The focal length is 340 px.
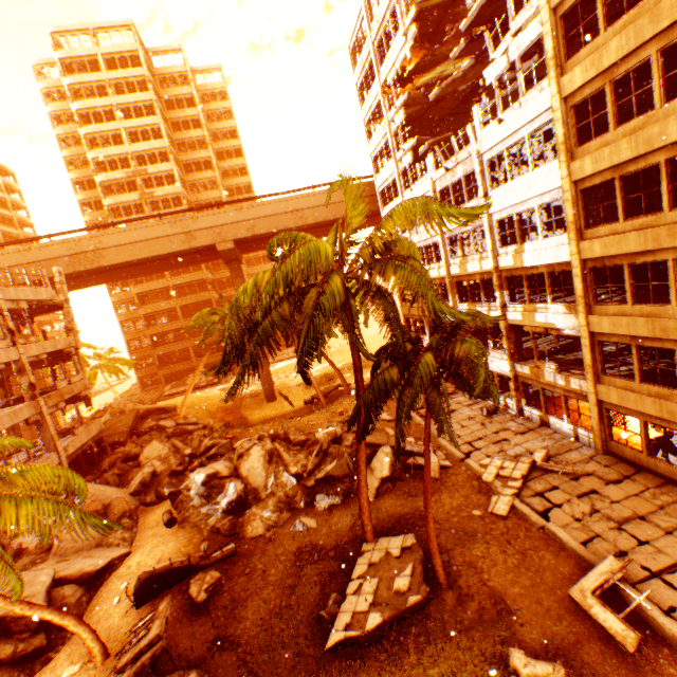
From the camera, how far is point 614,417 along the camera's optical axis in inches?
673

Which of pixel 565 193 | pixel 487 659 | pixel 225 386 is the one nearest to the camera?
pixel 487 659

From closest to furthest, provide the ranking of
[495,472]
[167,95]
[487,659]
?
[487,659], [495,472], [167,95]

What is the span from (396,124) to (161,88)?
47319 mm

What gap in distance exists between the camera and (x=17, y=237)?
59656mm

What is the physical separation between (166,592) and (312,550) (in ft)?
17.8

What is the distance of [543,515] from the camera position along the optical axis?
12500 mm

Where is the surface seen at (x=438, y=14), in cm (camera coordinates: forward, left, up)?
(2430, -718, 2327)

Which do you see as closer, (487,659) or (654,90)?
(487,659)

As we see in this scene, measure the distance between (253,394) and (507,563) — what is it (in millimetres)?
33253

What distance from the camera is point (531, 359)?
19672 mm

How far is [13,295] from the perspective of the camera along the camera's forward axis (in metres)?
18.6

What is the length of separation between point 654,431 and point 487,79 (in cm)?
1794

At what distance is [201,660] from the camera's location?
10.2 metres

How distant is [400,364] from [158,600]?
12.3 m

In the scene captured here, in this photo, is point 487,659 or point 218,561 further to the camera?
point 218,561

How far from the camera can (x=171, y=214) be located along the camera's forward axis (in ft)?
102

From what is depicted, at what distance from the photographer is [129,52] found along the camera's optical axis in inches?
1729

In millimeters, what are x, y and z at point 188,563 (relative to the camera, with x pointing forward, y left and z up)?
(12781, 5652, -8488)

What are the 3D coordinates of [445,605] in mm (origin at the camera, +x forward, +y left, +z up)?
(9859, -3127, -7780)

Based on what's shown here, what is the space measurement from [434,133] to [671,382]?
26851mm

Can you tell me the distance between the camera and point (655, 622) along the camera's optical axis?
839 cm
